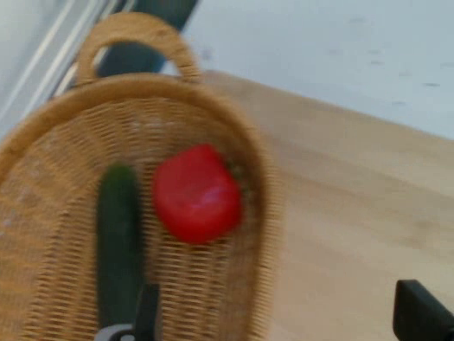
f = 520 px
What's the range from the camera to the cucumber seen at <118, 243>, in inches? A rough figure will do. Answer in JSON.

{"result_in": 16}

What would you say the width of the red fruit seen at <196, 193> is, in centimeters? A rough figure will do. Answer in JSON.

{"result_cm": 6}

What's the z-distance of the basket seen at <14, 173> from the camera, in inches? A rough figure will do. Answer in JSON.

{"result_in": 18}

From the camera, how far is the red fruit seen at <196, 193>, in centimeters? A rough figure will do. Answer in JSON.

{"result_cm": 38}

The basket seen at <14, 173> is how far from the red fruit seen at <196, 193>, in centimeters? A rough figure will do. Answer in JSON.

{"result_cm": 17}

